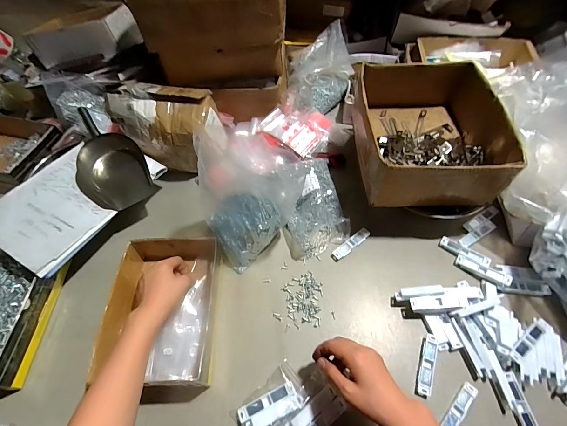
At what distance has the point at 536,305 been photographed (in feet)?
1.829

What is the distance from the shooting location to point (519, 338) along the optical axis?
0.500m

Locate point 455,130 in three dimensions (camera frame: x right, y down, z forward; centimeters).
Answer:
(39.5, -19.0, 68.2)

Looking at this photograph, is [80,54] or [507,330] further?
[80,54]

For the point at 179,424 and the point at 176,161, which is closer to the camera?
the point at 179,424

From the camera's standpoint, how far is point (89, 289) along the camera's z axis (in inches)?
23.91

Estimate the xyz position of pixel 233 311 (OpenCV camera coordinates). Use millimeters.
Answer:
(-93, 185, 558)

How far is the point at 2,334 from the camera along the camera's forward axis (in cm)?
50.6

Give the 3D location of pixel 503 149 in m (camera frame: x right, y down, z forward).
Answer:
(0.407, -0.118, 0.549)

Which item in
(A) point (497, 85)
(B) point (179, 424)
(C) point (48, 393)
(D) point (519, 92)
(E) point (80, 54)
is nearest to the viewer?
(B) point (179, 424)

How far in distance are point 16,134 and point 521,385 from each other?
1370mm

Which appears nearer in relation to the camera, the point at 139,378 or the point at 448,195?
the point at 139,378

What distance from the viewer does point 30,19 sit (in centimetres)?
91.3

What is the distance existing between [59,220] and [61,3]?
72.0 cm

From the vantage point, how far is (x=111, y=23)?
75.5 centimetres

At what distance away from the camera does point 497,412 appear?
462mm

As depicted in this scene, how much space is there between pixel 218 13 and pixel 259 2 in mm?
84

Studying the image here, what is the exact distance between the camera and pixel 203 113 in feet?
2.083

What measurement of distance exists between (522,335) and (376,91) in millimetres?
553

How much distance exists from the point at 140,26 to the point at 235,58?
203 millimetres

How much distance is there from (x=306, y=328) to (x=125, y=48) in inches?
32.83

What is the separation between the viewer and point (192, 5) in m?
0.582

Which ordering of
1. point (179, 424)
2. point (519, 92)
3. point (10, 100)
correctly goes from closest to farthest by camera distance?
point (179, 424) < point (519, 92) < point (10, 100)
